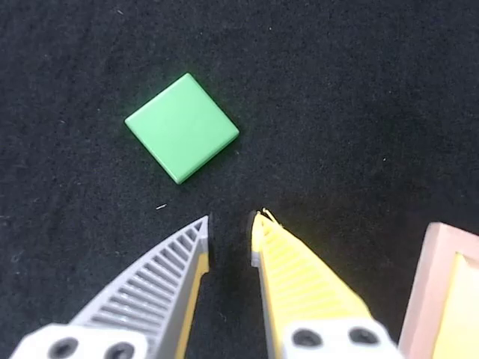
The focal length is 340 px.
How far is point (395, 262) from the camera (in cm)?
14.9
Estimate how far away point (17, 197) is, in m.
0.138
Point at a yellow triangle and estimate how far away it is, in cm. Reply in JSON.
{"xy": [460, 315], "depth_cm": 14.0}
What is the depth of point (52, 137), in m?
0.142
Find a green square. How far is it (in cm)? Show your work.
Position in the image: (181, 127)
Edges: (155, 96), (209, 159)
Size in pixels = sqrt((209 - 155)^2 + (159 - 96)^2) = 83 px
True size: about 3.4 cm
Depth = focal length * true size / size in pixels = 340 * 3.4 / 83 = 13.9 cm
